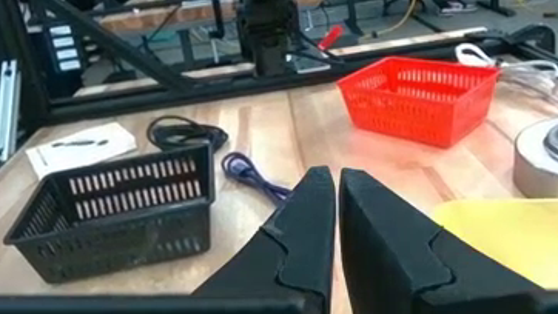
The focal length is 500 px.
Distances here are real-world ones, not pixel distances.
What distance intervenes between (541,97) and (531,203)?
35.3cm

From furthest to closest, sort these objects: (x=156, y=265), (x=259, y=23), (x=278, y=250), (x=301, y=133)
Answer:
1. (x=259, y=23)
2. (x=301, y=133)
3. (x=156, y=265)
4. (x=278, y=250)

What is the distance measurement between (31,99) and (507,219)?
0.674 meters

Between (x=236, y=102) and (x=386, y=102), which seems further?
(x=236, y=102)

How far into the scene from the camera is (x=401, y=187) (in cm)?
46.3

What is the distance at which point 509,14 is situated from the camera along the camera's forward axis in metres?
4.090

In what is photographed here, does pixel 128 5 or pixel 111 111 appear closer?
pixel 111 111

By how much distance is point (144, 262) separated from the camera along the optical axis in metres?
0.412

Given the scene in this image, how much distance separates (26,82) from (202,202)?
0.483 m

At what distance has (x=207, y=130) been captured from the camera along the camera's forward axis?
2.058ft

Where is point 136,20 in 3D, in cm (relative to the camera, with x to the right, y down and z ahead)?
(-48.1, -46.1, 168.0)

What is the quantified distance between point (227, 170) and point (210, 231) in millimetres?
137

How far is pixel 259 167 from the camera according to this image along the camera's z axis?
0.542 meters

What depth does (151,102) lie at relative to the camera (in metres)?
0.760

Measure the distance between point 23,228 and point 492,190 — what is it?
38.5 centimetres

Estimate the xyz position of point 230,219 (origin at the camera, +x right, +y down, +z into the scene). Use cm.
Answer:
(-4.3, 5.5, 46.0)

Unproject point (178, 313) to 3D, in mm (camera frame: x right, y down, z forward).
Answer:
(-7, 11, 35)

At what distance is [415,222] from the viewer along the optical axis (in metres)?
0.079

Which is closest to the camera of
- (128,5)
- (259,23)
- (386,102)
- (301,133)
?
(386,102)

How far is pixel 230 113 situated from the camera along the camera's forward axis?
70.5cm

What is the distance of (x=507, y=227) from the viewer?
0.303 metres

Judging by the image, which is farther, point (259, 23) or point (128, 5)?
point (128, 5)

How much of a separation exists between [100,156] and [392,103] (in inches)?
13.73
